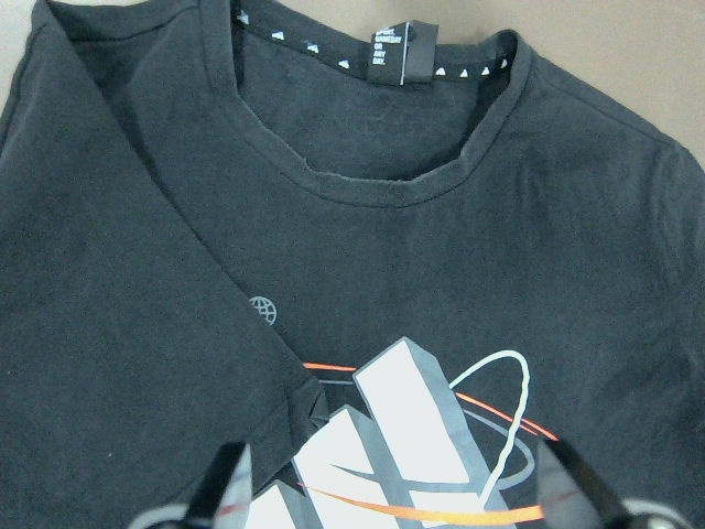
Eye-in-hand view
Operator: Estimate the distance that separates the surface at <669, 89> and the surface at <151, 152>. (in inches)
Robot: 15.1
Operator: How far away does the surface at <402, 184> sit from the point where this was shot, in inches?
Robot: 11.8
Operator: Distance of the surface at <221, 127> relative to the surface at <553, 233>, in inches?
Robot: 8.3
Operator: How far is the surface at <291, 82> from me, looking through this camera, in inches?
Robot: 11.6
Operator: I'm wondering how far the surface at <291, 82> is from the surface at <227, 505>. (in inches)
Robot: 9.5
